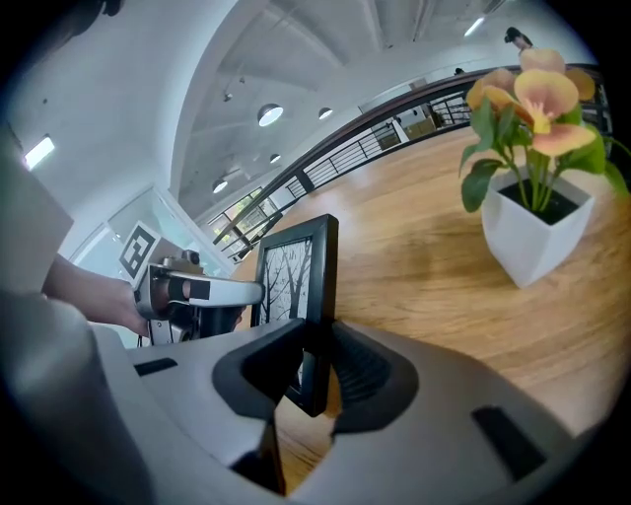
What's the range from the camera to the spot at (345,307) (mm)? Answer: It's about 151 millimeters away.
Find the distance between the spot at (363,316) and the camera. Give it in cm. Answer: 13.2 centimeters, roughly.
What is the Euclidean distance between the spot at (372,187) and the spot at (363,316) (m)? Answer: About 0.346 meters apart.
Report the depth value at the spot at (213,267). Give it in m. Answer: Depth: 2.425 meters.
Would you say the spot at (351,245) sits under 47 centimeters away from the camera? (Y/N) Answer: Y.
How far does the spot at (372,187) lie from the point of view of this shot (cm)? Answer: That's 37.1 centimeters.
